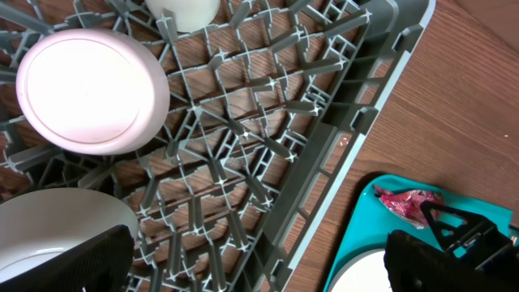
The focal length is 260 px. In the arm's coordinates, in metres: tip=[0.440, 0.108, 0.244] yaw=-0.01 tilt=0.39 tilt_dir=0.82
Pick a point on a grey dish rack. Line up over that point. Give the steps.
Grey dish rack: pixel (243, 146)
Spot straight below the gripper: (206, 142)
Offset right in the picture ≈ 0.048 m
Offset up in the picture ≈ -0.008 m
Picture right, in the arm's axes = (cos(yaw), sin(yaw)) = (cos(-0.01), sin(-0.01)) = (1.000, -0.010)
Picture up, in the arm's axes = (-sin(yaw), cos(yaw)) = (0.010, 1.000)
Move = offset right × picture right + offset up × picture up = 0.048 × (1.000, -0.010) + (-0.008) × (0.010, 1.000) = (0.048, -0.008) m
Target = tip + move = (0.440, 0.108) + (0.048, -0.008) = (0.488, 0.100) m
Length of the move = √(0.048² + (-0.008)²) = 0.049 m
Lined up before moving (within 0.02 m)? 0.049 ≥ 0.02, so no
